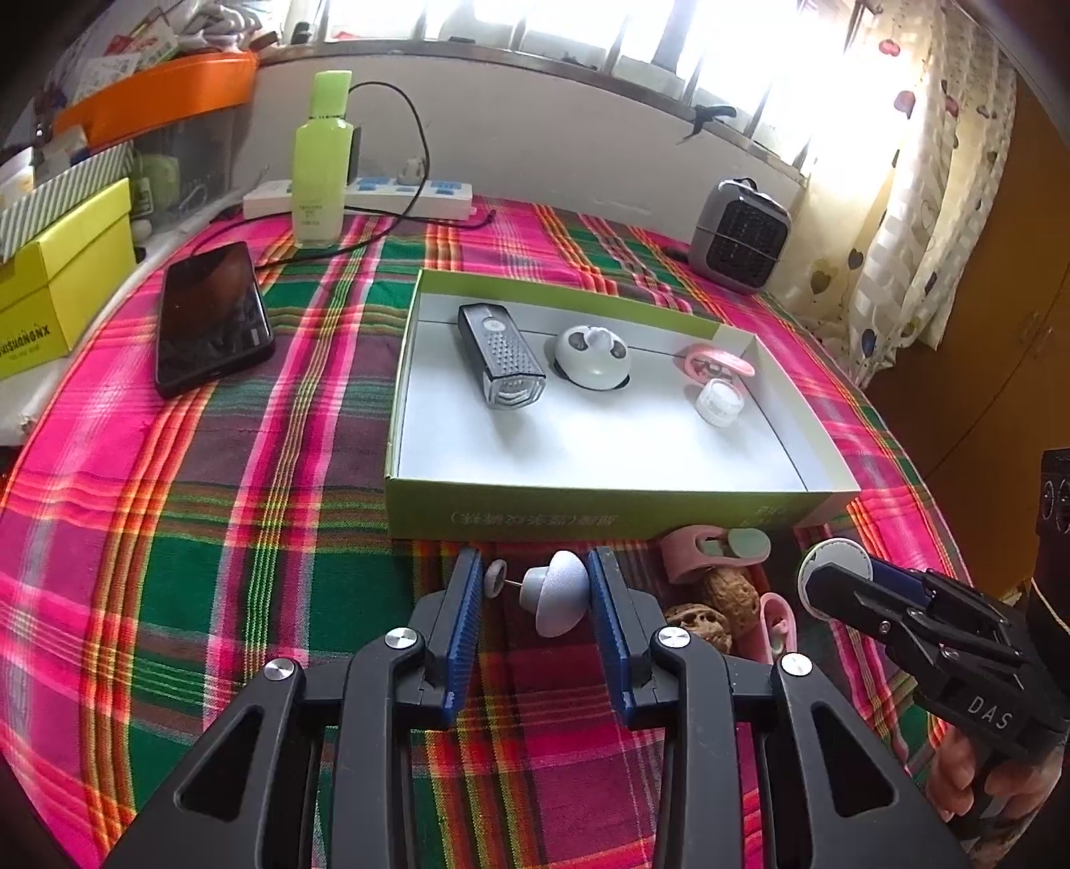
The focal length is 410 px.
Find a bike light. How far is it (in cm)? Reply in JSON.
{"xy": [502, 355], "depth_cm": 18.8}
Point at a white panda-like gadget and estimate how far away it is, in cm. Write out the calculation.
Position in the image: (592, 358)
Endpoints: (554, 358), (630, 358)
Apparent size = 630 - 554 = 76 px
Physical size ≈ 4.3 cm
Depth = focal length · physical size / apparent size = 410 · 4.3 / 76 = 23.2 cm
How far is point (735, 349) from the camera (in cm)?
27.5
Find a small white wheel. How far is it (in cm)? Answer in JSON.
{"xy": [495, 575], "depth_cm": 12.1}
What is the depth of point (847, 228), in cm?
50.5
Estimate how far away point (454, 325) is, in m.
0.23
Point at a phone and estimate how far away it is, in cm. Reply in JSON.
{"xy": [211, 318], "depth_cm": 17.9}
